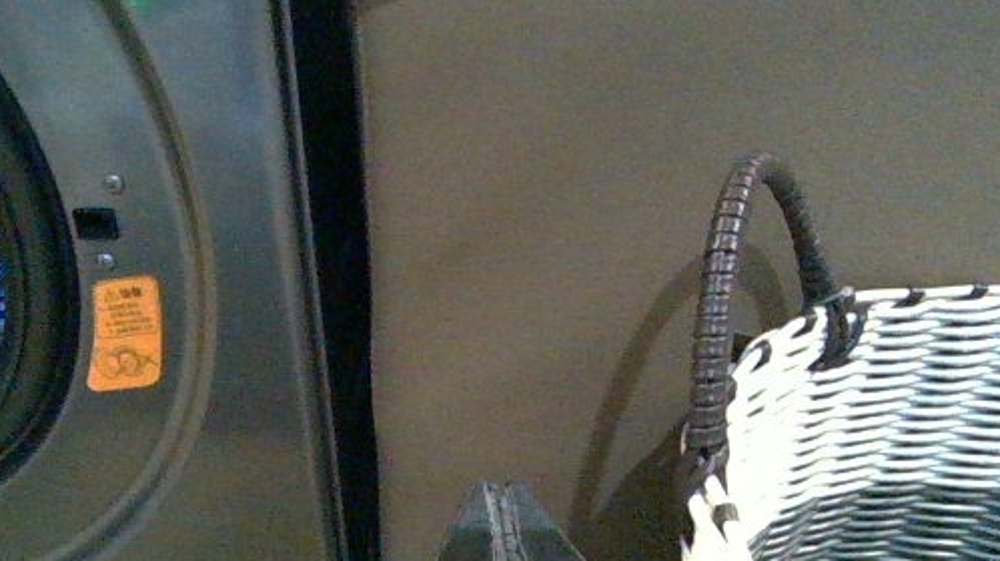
### Tell me the width of the yellow sticker at pixel 123,335 in the real world.
34 millimeters.

